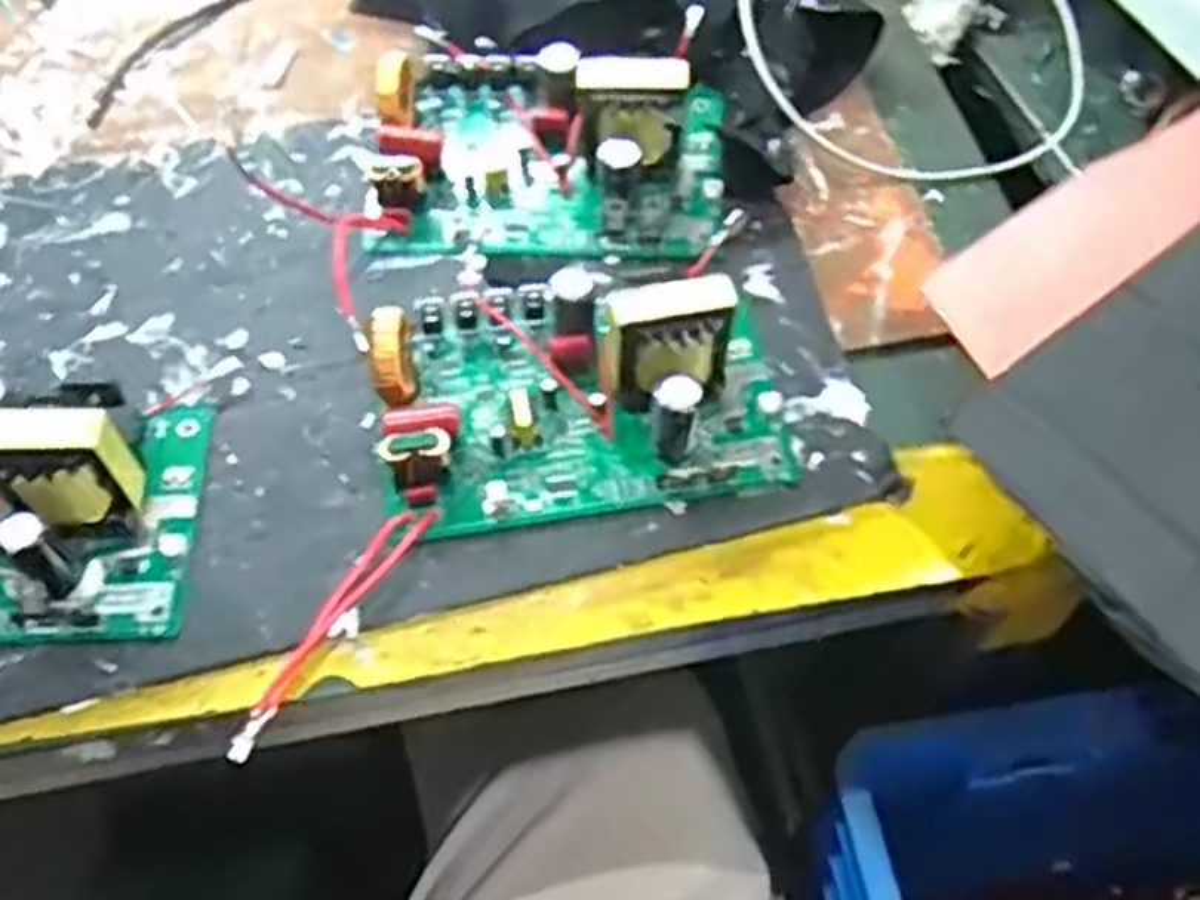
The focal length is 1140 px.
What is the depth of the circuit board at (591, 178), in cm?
47.7
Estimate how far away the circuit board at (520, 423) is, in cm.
41.7
